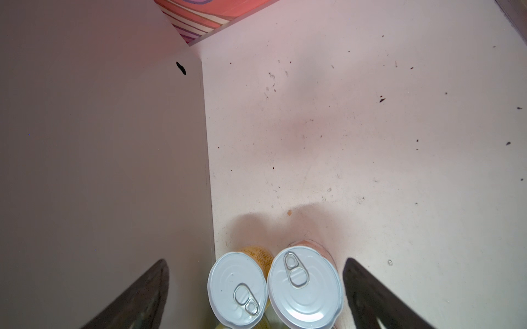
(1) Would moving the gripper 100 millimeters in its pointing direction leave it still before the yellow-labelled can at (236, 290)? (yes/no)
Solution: no
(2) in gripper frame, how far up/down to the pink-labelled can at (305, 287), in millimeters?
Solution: 104 millimeters down
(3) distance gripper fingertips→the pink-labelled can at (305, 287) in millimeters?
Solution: 130 millimeters
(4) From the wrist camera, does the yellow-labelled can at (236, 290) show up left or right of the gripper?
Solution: left
